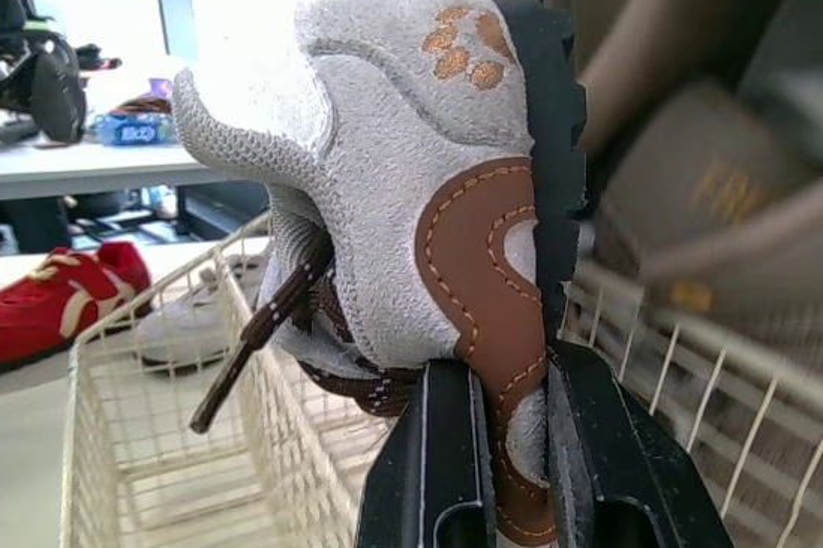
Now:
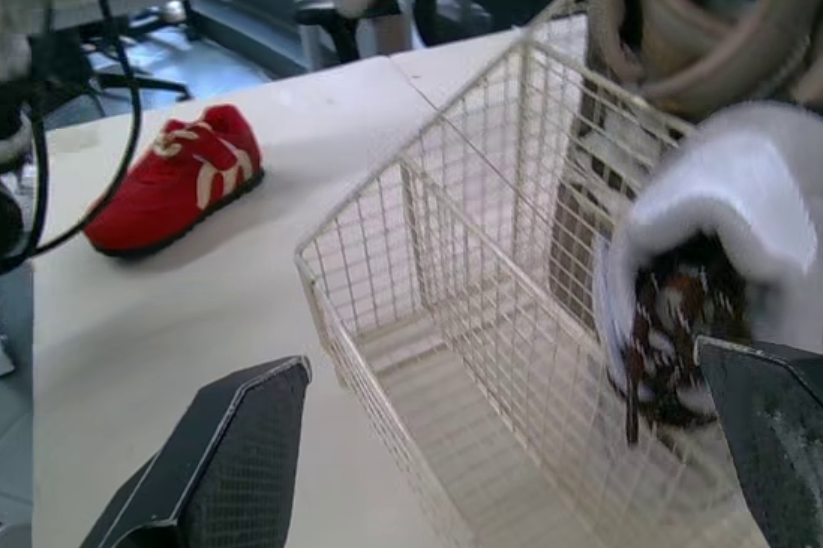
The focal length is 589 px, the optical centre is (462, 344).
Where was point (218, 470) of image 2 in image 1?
on the gripper
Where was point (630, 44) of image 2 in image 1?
hidden
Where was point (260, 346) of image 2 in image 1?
[61, 477]
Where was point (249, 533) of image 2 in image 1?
on the gripper
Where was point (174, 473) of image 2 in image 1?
on the gripper
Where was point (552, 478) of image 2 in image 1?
out of view
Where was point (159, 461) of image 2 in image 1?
on the gripper
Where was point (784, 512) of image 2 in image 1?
on the gripper
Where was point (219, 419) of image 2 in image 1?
on the gripper
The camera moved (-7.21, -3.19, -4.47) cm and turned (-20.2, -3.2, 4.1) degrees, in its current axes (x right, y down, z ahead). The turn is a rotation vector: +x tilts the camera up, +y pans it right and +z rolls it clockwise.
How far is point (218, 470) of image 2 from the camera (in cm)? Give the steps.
In image 1: it moves with the camera, so can't triangulate
Depth by eye ≈ 6.8 cm
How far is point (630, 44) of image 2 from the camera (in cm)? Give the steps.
In image 1: hidden, so can't triangulate
Depth by eye ≈ 21.5 cm
